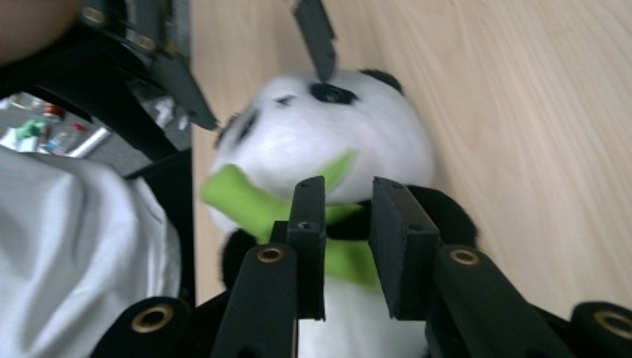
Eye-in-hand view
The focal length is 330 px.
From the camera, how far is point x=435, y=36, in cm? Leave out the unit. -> 28.3
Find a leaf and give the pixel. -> x=239, y=197
